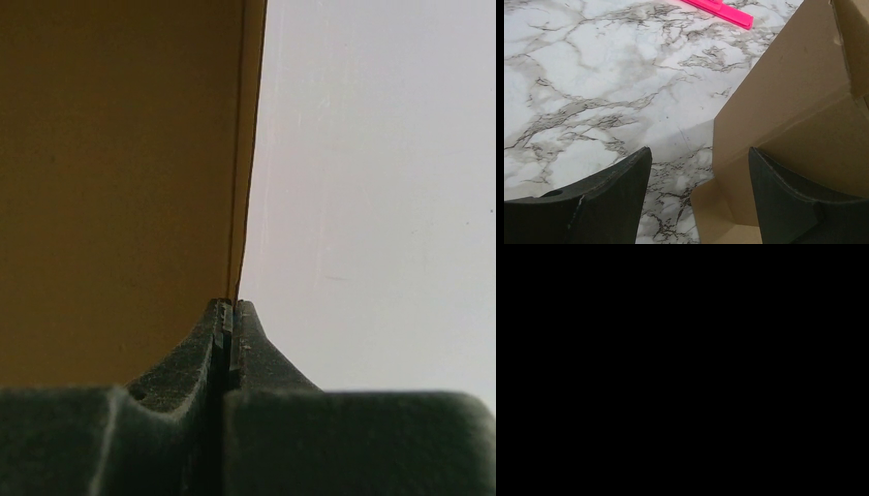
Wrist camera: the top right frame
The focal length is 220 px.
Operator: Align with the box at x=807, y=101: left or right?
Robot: right
